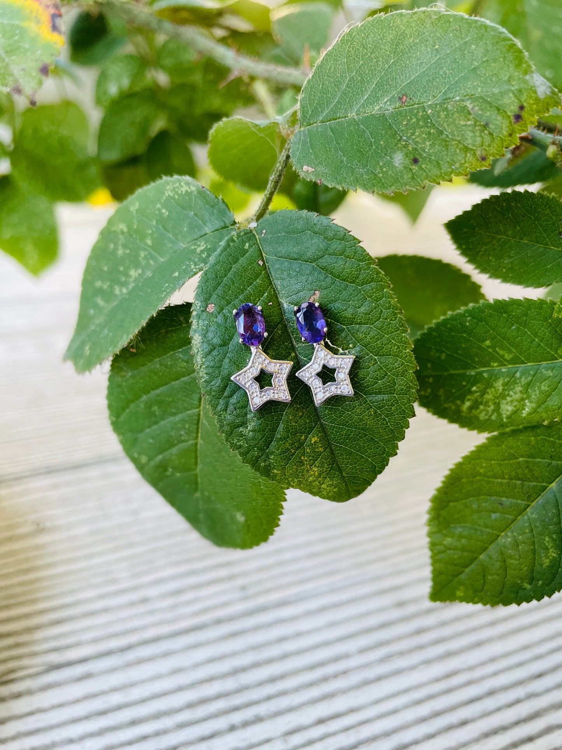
- I'm curious how wide the green leaf located at [354, 328] is. [centimeters]
- around 3.6 cm
- I'm curious how wide the amethyst earring located at [259, 360] is. [centimeters]
- around 1.0 cm
- need distance the amethyst earring located at [259, 360] to the green leaf located at [354, 328]
[centimeters]
- around 1.7 cm
